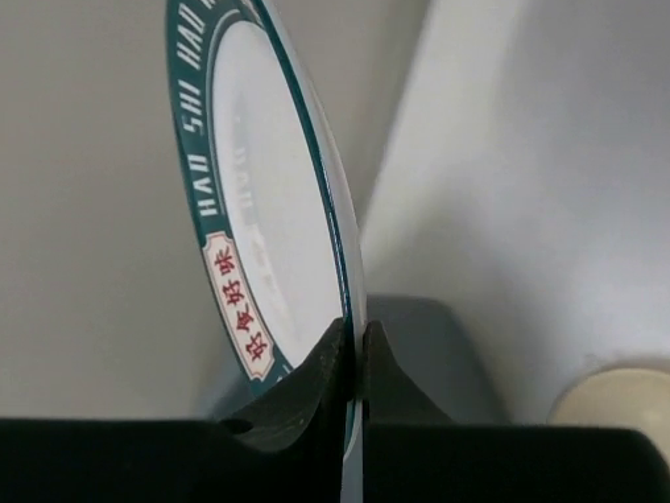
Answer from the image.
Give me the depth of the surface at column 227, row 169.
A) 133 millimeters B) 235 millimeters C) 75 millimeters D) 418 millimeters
B

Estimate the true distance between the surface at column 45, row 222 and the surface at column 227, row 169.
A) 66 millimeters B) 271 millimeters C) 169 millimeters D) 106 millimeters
B

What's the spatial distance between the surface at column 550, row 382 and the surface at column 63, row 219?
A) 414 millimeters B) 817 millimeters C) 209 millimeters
A

